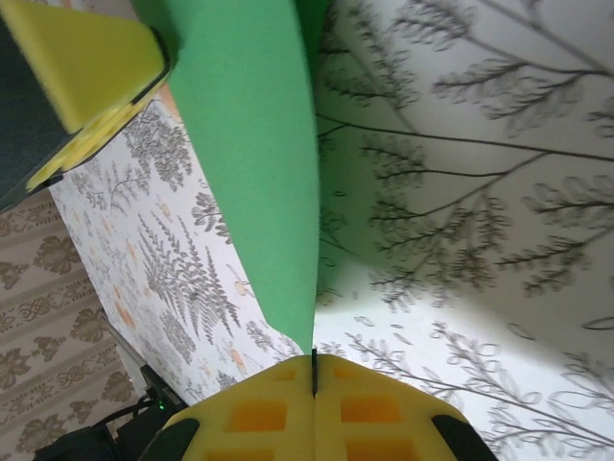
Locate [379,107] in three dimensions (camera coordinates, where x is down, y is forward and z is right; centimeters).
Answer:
(-3.0, 9.0, 1.7)

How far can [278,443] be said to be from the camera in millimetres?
58

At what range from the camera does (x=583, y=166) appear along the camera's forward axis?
6.5cm

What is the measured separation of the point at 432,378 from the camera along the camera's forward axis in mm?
113

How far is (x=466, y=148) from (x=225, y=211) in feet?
0.350

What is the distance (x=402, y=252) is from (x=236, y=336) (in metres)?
0.147

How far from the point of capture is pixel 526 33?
63 millimetres

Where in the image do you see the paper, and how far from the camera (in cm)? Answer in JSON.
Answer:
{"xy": [254, 144], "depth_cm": 12.3}

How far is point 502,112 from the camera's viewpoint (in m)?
0.071

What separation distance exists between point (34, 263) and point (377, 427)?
70.4 centimetres

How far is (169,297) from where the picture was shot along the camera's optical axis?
293mm

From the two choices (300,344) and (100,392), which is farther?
(100,392)

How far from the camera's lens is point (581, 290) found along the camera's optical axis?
0.239ft

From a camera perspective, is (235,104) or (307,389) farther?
(235,104)

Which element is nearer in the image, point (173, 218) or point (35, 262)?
point (173, 218)

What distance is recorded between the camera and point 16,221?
1.885ft

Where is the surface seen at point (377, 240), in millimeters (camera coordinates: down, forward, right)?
(3, 108, 19)

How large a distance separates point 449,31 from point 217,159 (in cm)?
9.8
